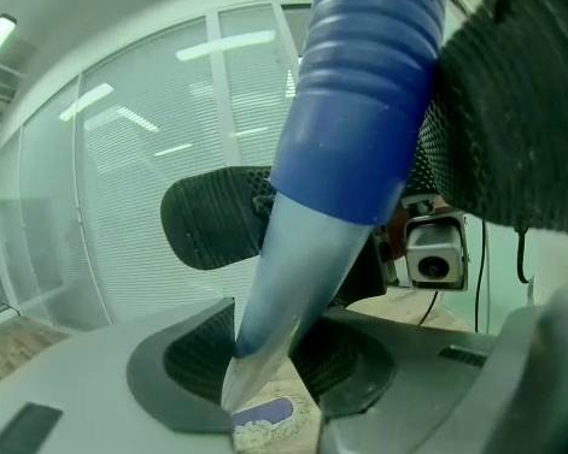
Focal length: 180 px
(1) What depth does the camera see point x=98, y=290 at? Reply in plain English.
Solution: The picture puts point x=98, y=290 at a depth of 962 mm.
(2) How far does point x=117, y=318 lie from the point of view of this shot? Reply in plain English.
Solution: Point x=117, y=318 lies at roughly 1017 mm from the camera.
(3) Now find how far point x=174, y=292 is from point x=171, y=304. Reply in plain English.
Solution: The straight-line distance between point x=171, y=304 and point x=174, y=292 is 101 mm.
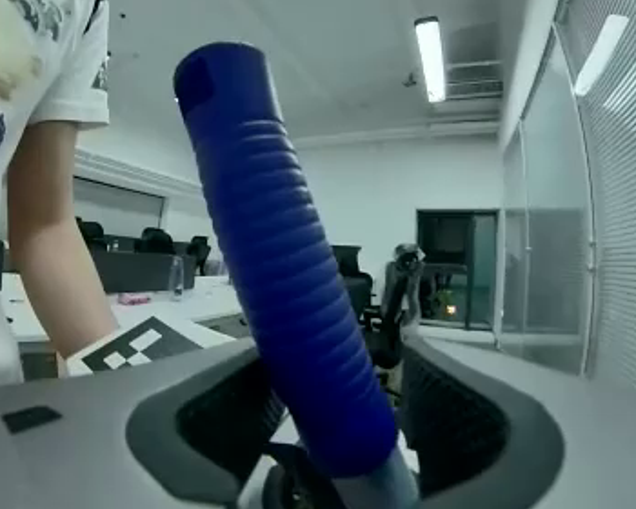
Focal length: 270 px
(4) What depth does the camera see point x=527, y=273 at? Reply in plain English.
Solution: The picture puts point x=527, y=273 at a depth of 1997 mm.
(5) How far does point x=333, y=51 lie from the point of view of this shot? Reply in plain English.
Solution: Point x=333, y=51 lies at roughly 2828 mm from the camera.
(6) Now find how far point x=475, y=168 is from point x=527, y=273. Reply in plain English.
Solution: The straight-line distance between point x=527, y=273 and point x=475, y=168 is 1996 mm.
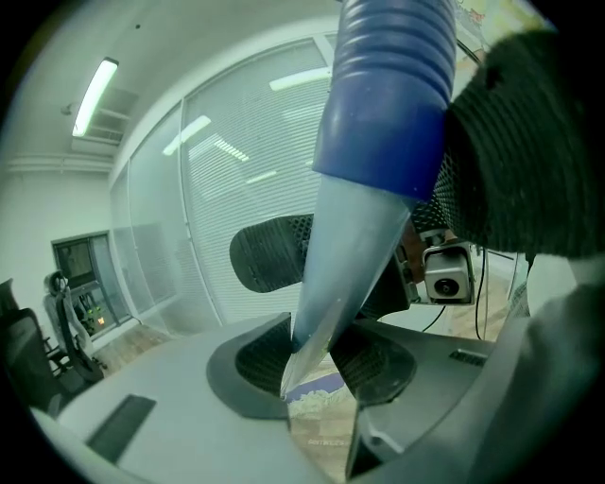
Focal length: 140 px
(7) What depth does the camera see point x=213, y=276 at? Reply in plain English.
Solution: The picture puts point x=213, y=276 at a depth of 900 mm.
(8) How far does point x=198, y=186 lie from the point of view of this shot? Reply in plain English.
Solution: Point x=198, y=186 lies at roughly 801 mm from the camera.
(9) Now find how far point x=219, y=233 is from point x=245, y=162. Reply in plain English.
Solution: The straight-line distance between point x=245, y=162 and point x=219, y=233 is 468 mm.
